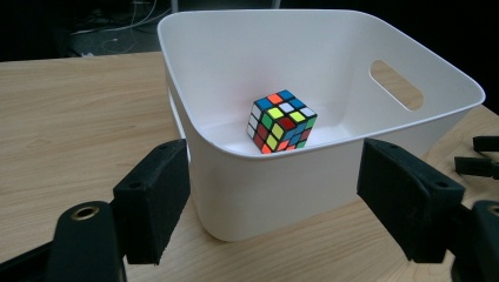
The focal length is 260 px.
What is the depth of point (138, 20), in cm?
187.2
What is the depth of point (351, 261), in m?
0.255
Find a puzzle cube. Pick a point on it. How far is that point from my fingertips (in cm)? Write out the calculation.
Where the fingertips would meet: at (271, 158), depth: about 11.4 cm
Puzzle cube: at (283, 119), depth: about 28.7 cm
Forward = object depth - fingertip depth = 28.7 - 11.4 = 17.3 cm
Right of the fingertips: about 2.8 cm
Down from the fingertips: about -3.2 cm
Distance = sqrt(forward^2 + right^2 + down^2) = sqrt(17.3^2 + 2.8^2 + (-3.2)^2) = 17.8 cm
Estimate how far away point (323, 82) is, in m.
0.370
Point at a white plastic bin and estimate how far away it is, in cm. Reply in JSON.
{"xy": [241, 54], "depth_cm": 29.5}
